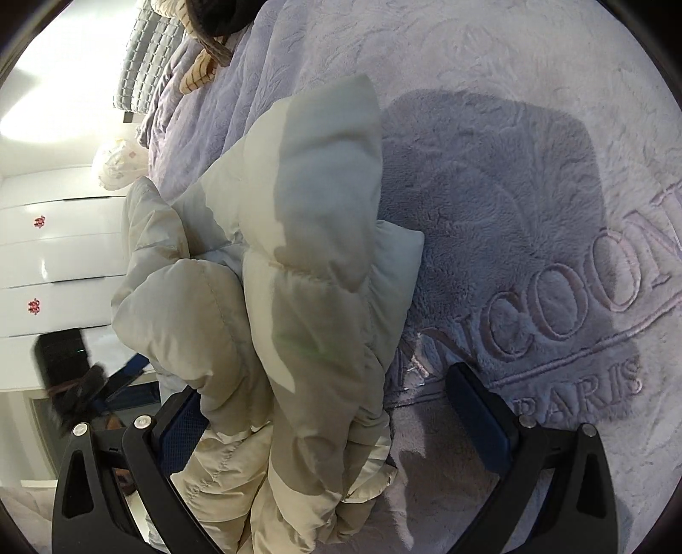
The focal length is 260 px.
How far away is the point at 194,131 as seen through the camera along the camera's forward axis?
1.164ft

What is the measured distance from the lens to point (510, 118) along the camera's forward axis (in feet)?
0.209

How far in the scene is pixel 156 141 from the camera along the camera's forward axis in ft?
3.133

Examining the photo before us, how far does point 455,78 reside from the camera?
73mm

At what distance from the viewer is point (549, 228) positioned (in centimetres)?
6.3

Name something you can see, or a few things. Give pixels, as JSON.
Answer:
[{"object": "white bag", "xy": [115, 166]}, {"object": "blanket", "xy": [533, 171]}, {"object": "jacket", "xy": [290, 273]}]
